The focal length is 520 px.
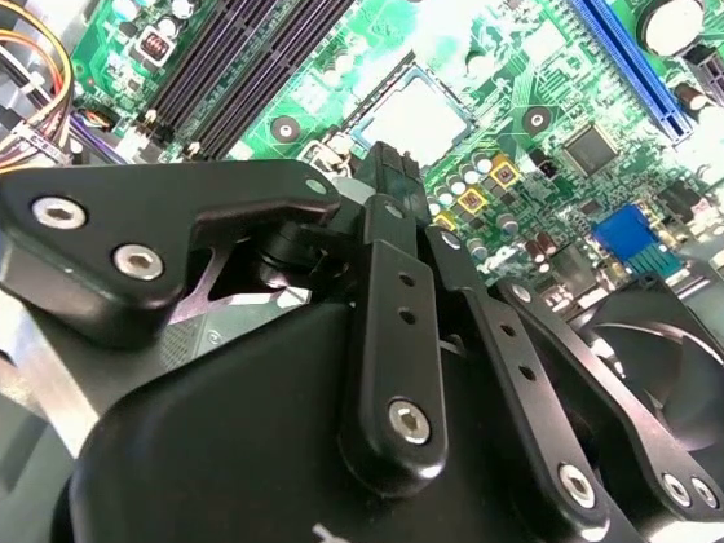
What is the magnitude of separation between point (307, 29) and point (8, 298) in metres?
0.151

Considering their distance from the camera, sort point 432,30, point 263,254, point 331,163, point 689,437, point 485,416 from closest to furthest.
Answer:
point 485,416, point 263,254, point 689,437, point 432,30, point 331,163

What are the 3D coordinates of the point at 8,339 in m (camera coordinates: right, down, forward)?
(-0.055, 0.011, 0.077)

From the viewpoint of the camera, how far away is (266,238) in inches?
4.58

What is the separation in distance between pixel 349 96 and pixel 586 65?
95mm

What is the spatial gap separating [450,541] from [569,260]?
0.710 feet

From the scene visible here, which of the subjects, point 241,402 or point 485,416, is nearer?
point 241,402

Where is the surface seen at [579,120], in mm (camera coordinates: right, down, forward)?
(93, -64, 220)

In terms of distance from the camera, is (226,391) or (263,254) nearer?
(226,391)

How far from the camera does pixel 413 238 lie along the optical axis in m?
0.122

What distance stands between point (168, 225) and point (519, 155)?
0.182 meters

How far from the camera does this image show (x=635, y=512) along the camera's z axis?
0.091 meters

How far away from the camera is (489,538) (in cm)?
6.8

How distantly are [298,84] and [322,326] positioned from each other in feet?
0.479

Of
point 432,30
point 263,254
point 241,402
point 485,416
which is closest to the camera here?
point 241,402

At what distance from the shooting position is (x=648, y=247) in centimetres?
22.9

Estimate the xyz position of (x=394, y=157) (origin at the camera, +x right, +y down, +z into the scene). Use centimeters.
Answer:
(1.1, -3.7, 16.7)

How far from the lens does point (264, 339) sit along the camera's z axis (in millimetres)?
79

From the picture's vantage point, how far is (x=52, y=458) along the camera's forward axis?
222 mm

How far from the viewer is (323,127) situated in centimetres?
21.6

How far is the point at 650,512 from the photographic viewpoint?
0.089 metres

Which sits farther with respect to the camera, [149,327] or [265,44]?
[265,44]
